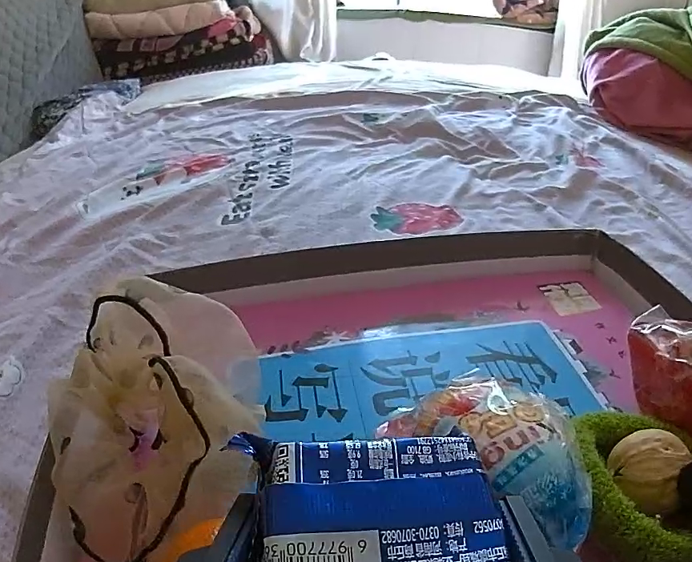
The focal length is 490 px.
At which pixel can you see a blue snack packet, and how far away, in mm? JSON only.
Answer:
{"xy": [384, 548], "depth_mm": 88}

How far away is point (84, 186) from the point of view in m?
0.489

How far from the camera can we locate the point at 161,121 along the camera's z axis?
29.28 inches

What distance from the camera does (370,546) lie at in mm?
88

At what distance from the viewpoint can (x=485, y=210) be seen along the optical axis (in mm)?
407

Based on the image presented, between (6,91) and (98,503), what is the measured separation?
118.5 centimetres

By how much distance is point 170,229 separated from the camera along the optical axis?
1.265ft

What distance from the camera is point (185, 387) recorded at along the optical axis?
0.509ft

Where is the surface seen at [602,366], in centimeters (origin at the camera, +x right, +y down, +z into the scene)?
(12.8, 3.9, 22.1)

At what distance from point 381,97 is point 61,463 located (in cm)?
73.6

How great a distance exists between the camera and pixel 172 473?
0.471 ft

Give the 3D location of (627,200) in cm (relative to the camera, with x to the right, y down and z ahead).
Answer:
(27.6, -9.2, 43.5)

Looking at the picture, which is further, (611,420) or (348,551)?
(611,420)

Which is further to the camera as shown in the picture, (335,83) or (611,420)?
(335,83)

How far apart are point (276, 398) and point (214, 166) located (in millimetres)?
361

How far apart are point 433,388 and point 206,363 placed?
0.338ft

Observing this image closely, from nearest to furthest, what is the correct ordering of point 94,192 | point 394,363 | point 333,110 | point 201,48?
1. point 394,363
2. point 94,192
3. point 333,110
4. point 201,48

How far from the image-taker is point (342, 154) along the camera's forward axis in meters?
0.530
